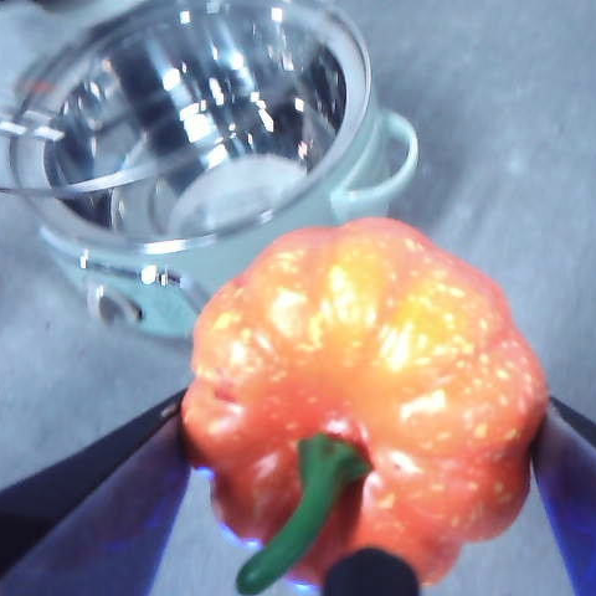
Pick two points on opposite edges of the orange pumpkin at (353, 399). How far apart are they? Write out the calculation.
True size ≈ 7.0 cm
Endpoints: (208, 304), (519, 509)
Apparent size = √((519 − 208)² + (509 − 304)²) = 372 px
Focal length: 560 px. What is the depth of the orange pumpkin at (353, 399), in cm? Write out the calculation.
Distance = focal length × true size ÷ apparent size = 560 × 7.0 ÷ 372 = 10.5 cm
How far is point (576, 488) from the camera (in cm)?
9.3
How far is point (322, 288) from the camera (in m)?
0.10
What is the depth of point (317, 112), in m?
0.45
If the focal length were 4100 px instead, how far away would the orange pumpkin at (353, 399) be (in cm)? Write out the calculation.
Distance = focal length × true size ÷ apparent size = 4100 × 7.0 ÷ 372 = 77.2 cm
